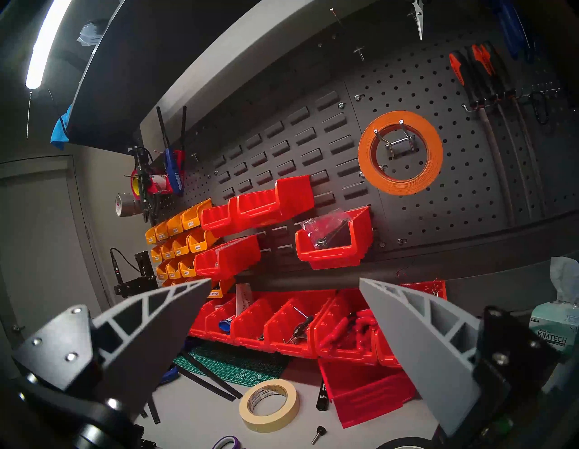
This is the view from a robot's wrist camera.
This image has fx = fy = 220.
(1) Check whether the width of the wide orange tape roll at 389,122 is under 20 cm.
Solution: yes
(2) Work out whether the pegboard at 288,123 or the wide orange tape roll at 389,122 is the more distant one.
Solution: I'd go with the pegboard.
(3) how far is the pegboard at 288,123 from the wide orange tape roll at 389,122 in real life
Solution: roughly 284 mm
